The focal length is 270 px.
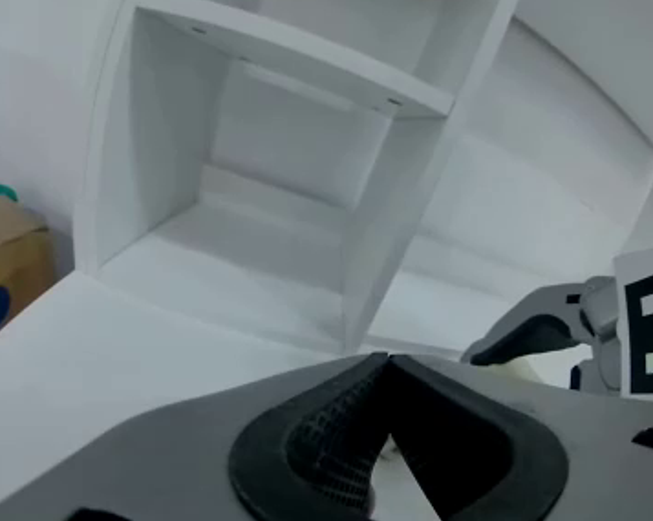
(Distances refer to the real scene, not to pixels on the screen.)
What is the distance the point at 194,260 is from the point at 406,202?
0.800 ft

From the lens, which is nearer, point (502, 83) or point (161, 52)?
point (161, 52)

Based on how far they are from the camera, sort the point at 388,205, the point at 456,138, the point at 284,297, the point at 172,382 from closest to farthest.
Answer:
1. the point at 456,138
2. the point at 172,382
3. the point at 388,205
4. the point at 284,297

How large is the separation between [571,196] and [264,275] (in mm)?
608

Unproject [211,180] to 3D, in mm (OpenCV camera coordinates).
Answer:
(-185, -122, 420)

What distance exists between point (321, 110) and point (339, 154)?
7.3 centimetres

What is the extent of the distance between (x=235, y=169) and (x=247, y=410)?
0.416 m

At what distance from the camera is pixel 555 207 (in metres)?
0.442

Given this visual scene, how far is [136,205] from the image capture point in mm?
271

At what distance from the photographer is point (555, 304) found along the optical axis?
0.490 ft

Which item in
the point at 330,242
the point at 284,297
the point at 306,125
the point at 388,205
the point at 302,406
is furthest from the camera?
the point at 330,242

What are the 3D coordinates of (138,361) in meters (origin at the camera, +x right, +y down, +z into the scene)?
(-0.147, 0.080, 0.199)

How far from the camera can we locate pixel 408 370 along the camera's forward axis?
3.80 inches

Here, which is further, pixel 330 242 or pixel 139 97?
pixel 330 242

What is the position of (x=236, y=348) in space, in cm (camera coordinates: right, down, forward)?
(-8.0, 7.8, 24.5)

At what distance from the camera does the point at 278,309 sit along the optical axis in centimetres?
29.6

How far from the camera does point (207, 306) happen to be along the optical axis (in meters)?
0.269

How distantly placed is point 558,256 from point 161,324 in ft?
2.361

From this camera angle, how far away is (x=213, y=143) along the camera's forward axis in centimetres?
40.5

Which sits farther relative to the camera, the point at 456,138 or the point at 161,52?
the point at 161,52

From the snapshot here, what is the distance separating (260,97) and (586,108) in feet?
1.991

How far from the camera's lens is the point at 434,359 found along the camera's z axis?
0.105 m

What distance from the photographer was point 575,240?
47.5 centimetres
